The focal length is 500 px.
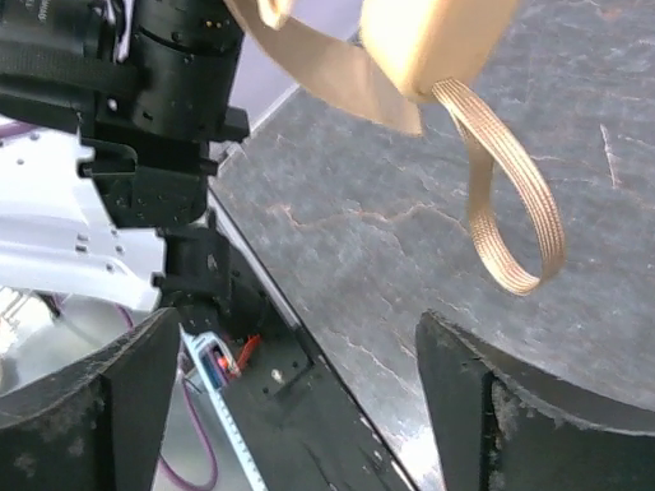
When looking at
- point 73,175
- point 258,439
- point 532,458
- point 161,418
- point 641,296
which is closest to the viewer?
point 532,458

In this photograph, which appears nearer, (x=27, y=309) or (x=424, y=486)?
(x=424, y=486)

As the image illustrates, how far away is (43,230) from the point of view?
0.38 meters

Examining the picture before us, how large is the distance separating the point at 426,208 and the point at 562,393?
0.43m

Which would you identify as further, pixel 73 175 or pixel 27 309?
pixel 27 309

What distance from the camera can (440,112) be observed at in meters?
0.56

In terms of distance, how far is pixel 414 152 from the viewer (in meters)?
0.55

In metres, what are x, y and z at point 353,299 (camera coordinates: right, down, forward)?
(0.026, 0.054, 0.504)

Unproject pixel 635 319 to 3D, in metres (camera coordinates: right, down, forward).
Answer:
(0.233, 0.056, 0.385)

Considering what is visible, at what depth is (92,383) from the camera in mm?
89

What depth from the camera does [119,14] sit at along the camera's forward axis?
240 mm

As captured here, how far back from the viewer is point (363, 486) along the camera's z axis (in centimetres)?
41.7

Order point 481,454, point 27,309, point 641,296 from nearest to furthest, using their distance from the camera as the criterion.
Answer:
point 481,454, point 641,296, point 27,309

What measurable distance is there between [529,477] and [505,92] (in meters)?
0.52

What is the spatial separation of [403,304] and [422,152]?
173 millimetres

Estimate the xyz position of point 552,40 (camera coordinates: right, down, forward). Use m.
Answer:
(0.233, -0.212, 0.533)

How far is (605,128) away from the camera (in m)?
0.46

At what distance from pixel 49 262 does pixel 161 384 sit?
0.31 metres

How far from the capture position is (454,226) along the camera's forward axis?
0.49 metres

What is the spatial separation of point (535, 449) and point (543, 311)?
37.2 centimetres

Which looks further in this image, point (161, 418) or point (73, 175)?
point (73, 175)

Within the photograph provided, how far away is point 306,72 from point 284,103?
51.9cm

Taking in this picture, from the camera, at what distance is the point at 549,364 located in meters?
0.40
